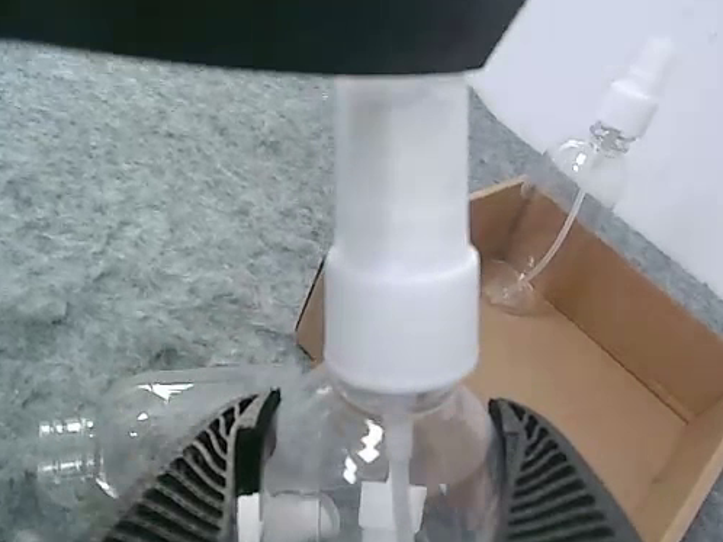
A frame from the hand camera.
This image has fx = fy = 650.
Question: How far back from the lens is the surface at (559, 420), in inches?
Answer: Approx. 11.8 in.

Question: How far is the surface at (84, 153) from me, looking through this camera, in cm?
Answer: Approx. 31.9 cm.

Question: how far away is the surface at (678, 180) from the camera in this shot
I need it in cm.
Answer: Approx. 44.4 cm.

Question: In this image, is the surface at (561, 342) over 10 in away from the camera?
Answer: Yes.

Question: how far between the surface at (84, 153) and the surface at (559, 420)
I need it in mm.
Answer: Approx. 257 mm.

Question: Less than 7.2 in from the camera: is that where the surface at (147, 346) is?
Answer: No.

